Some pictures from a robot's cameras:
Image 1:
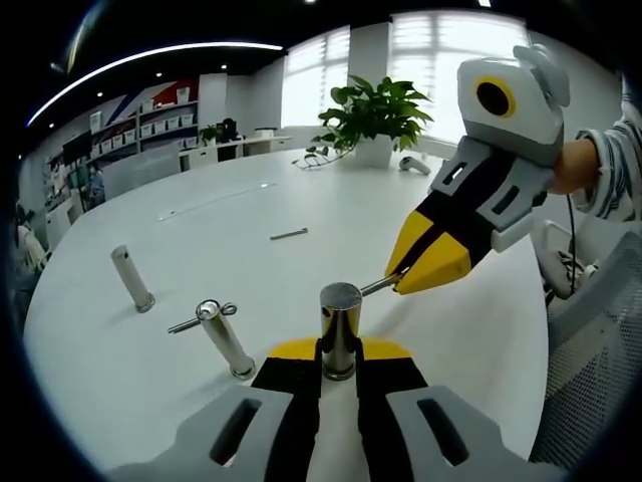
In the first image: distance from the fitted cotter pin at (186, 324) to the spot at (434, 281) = 132 millimeters
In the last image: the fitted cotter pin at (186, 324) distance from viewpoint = 80 millimeters
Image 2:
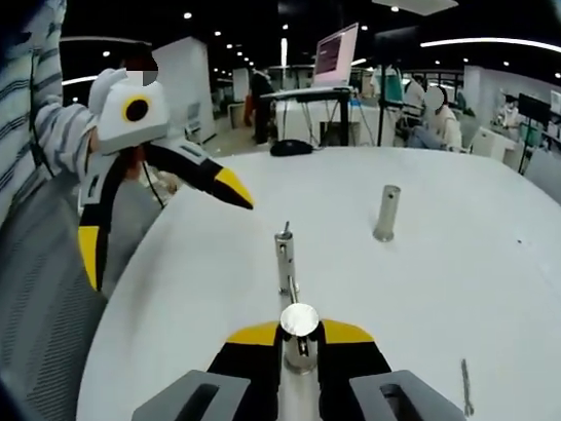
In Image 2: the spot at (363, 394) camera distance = 41 millimeters
